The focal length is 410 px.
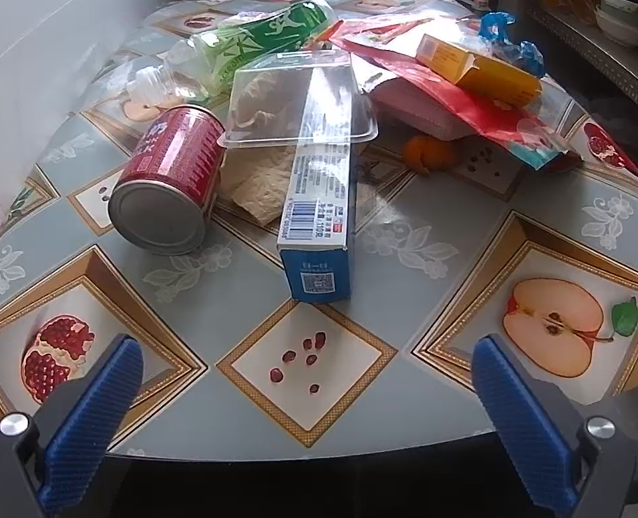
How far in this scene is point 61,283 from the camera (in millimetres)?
234

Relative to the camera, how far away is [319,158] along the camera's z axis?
233mm

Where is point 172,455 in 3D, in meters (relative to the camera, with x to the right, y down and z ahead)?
(-0.070, 0.097, 0.174)

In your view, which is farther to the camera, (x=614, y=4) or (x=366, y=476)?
(x=614, y=4)

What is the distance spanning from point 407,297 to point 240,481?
13.2cm

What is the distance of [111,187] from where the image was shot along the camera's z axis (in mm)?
298

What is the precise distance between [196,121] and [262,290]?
12.1 centimetres

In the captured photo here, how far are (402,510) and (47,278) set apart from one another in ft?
0.840

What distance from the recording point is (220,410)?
18.9cm

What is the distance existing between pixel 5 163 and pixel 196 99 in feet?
0.686

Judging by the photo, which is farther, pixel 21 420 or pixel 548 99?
pixel 548 99

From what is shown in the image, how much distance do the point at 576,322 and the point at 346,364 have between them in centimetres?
13.5

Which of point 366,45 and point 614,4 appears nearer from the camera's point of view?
point 366,45

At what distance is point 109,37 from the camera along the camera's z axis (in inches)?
21.18

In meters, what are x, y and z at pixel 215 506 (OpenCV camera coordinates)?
(-0.048, 0.120, 0.166)

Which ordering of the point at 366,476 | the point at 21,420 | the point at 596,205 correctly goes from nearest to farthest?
the point at 21,420
the point at 366,476
the point at 596,205

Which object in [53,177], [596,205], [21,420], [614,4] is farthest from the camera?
[614,4]

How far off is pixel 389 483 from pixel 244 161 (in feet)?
0.694

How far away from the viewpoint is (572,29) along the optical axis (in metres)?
0.780

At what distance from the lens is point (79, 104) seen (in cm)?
39.4

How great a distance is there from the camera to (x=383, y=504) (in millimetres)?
163

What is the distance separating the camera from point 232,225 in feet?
0.884

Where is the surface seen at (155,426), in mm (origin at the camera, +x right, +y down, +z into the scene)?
(-81, 86, 183)
